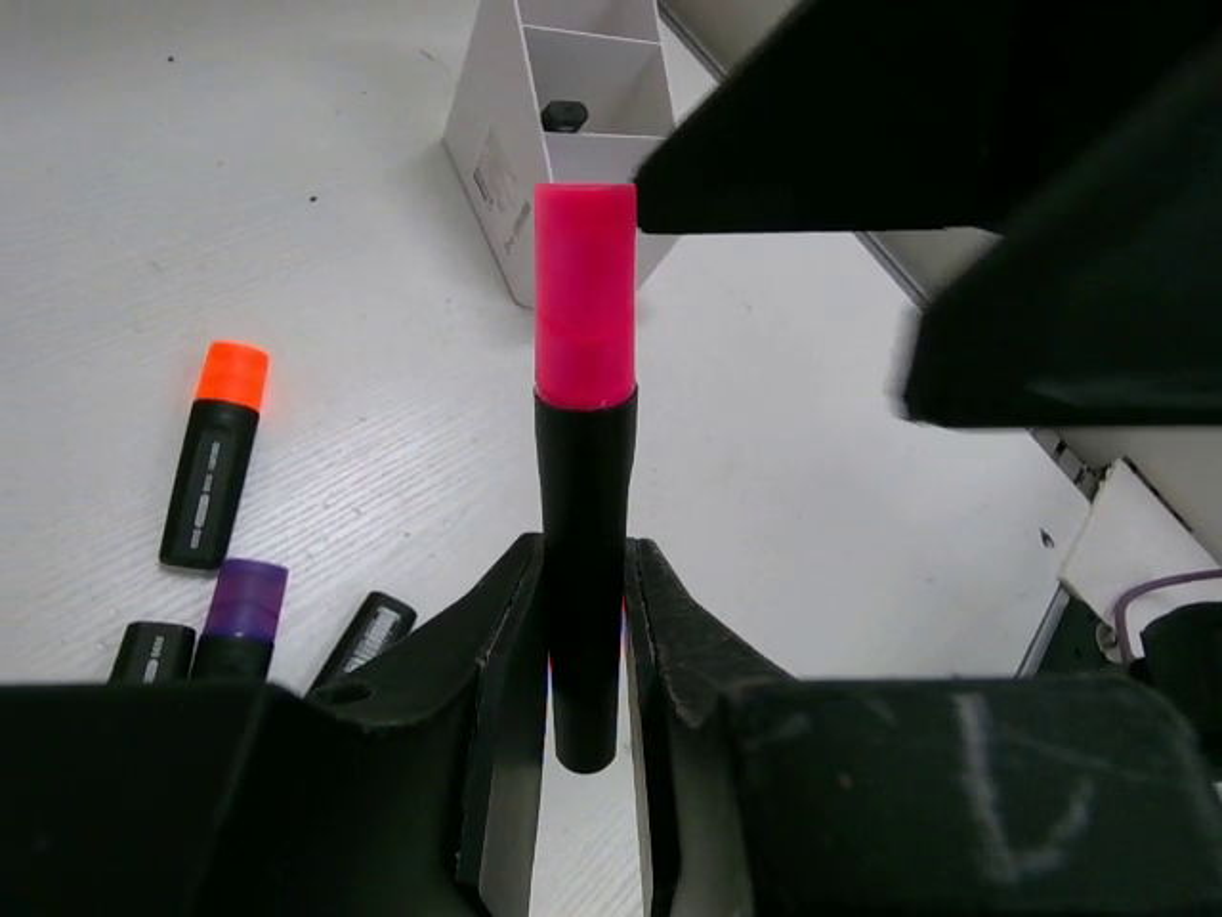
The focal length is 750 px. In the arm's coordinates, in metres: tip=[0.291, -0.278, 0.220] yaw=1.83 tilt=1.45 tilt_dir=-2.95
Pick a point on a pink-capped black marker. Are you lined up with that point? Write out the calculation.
Pink-capped black marker: at (583, 220)
Where the gripper would land if lowered vertically: (586, 550)
Error right in the image ≈ -0.026 m
Error up in the image ≈ 0.020 m
Image right, in the arm's axes = (cos(yaw), sin(yaw)) = (cos(1.83), sin(1.83)) = (-0.256, 0.967)
Image up, in the arm's axes = (-sin(yaw), cos(yaw)) = (-0.967, -0.256)
Move = error right · image right + error up · image up = -0.026 · (-0.256, 0.967) + 0.020 · (-0.967, -0.256) = (-0.013, -0.030) m
Target = tip + move = (0.291, -0.278) + (-0.013, -0.030) = (0.278, -0.308) m
Length of the move = √((-0.013)² + (-0.030)²) = 0.033 m
Lined up (within 0.02 m)? 0.033 ≥ 0.02, so no
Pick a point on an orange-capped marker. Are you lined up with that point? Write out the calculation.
Orange-capped marker: at (222, 421)
Where the gripper would land if lowered vertically: (586, 550)
Error right in the image ≈ -0.096 m
Error up in the image ≈ 0.124 m
Image right, in the arm's axes = (cos(yaw), sin(yaw)) = (cos(1.83), sin(1.83)) = (-0.256, 0.967)
Image up, in the arm's axes = (-sin(yaw), cos(yaw)) = (-0.967, -0.256)
Move = error right · image right + error up · image up = -0.096 · (-0.256, 0.967) + 0.124 · (-0.967, -0.256) = (-0.095, -0.125) m
Target = tip + move = (0.291, -0.278) + (-0.095, -0.125) = (0.196, -0.403) m
Length of the move = √((-0.095)² + (-0.125)²) = 0.157 m
Lined up (within 0.02 m)? 0.157 ≥ 0.02, so no
